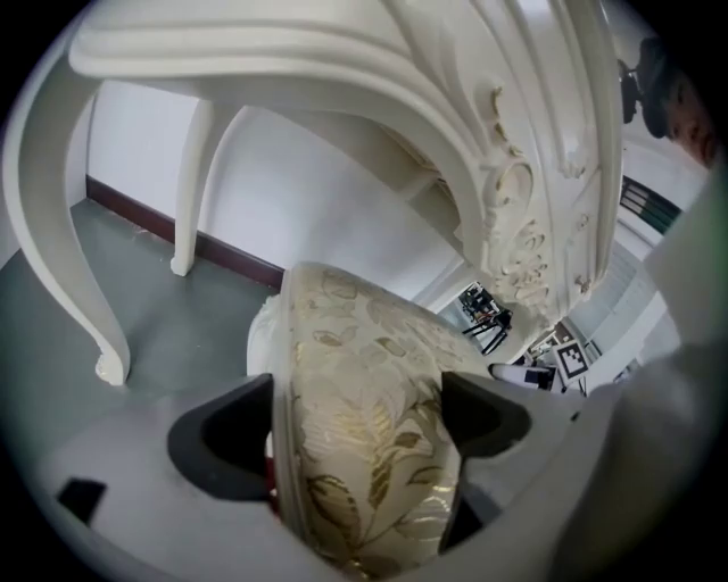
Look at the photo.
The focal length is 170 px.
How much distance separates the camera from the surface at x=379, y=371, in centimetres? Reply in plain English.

The z-distance from the camera to the surface at x=379, y=371 is 9.6cm.

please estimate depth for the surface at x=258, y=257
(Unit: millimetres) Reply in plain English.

The distance between the lens and the surface at x=258, y=257 is 536mm.

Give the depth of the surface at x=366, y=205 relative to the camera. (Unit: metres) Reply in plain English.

The surface at x=366, y=205 is at a depth of 0.491m.

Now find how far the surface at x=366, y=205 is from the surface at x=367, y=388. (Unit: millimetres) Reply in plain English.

The actual distance between the surface at x=367, y=388 and the surface at x=366, y=205 is close to 513mm.

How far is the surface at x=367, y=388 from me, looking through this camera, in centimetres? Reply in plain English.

From the lens, the surface at x=367, y=388 is about 8.5cm away.

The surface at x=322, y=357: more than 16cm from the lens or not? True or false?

false

